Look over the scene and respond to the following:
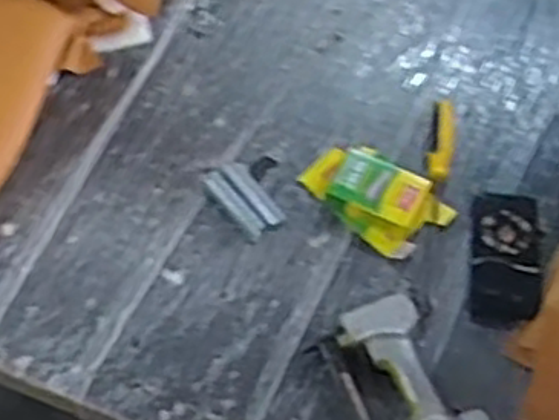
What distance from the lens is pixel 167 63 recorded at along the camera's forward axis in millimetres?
1277

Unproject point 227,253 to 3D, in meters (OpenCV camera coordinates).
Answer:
(-0.062, 0.052, 1.149)

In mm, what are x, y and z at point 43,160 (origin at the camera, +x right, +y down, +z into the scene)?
(-289, -61, 1184)

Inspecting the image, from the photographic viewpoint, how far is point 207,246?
1.153 meters

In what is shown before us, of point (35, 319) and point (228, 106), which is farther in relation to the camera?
point (228, 106)

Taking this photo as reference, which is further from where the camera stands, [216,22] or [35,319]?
[216,22]

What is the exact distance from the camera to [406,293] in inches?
42.57

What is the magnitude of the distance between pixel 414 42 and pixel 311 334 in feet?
1.511

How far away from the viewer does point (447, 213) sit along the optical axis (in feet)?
3.822

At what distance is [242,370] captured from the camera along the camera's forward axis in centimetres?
107.2

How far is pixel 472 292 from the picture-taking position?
112.2 centimetres

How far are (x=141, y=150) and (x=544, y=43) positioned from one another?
0.563m

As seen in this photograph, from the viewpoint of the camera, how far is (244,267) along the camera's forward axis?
113.7 cm

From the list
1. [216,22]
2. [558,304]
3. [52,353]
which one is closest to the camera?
[558,304]

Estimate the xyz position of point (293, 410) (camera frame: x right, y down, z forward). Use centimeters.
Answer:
(1.5, 21.5, 104.5)

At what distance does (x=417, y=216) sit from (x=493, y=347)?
176mm

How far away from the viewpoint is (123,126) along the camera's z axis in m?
1.214

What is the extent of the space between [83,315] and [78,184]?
0.169 metres

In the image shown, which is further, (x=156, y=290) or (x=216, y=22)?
(x=216, y=22)

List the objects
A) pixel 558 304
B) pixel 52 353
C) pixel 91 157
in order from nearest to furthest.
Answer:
pixel 558 304, pixel 52 353, pixel 91 157

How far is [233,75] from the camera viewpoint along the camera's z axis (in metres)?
1.273

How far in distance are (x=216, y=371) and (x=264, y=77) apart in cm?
41.1

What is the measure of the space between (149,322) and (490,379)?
0.388 m
